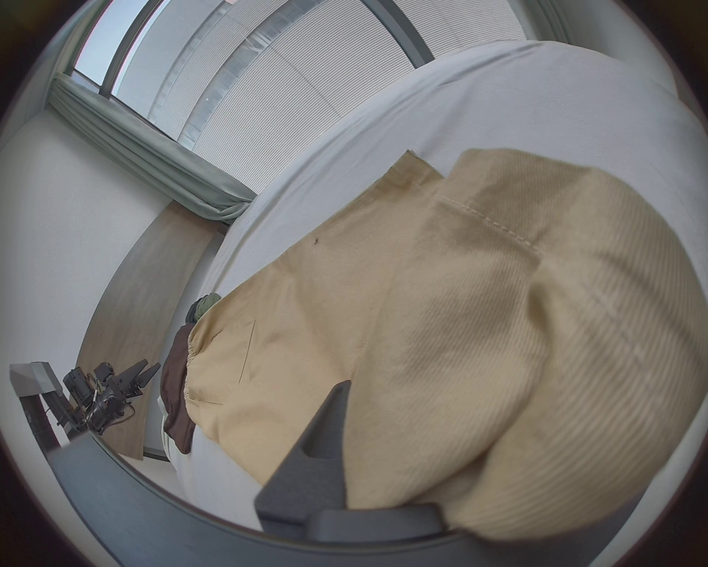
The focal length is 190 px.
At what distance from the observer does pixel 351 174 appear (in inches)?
10.94

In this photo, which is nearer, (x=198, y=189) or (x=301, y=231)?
(x=301, y=231)

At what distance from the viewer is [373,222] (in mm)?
198

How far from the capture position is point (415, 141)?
20.8cm

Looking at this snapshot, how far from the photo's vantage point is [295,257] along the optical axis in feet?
0.837

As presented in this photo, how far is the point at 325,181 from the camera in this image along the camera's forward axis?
33.8 cm

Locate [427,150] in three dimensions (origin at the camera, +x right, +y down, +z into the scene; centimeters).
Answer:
(8.5, -15.3, 18.3)

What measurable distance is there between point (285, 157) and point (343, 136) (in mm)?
786

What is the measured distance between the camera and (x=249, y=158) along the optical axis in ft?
3.245

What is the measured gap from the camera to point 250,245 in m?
0.494

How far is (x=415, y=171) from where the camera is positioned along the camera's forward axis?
0.608 ft

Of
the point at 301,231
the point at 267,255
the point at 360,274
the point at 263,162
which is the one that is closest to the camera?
the point at 360,274

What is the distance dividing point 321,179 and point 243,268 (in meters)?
0.283

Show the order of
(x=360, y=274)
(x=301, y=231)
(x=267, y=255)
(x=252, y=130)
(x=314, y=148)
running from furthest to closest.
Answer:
1. (x=252, y=130)
2. (x=314, y=148)
3. (x=267, y=255)
4. (x=301, y=231)
5. (x=360, y=274)

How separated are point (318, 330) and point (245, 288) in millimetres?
202

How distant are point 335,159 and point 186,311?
1.073 meters

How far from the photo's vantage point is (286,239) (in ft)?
1.049

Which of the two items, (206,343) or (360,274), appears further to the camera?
(206,343)

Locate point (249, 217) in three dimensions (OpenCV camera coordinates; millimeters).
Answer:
(-499, -321, 826)

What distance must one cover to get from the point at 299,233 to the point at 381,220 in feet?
0.506

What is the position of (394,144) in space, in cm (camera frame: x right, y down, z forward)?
(6.1, -20.8, 24.3)

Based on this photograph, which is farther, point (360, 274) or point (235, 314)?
point (235, 314)

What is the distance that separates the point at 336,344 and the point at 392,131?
1.124ft
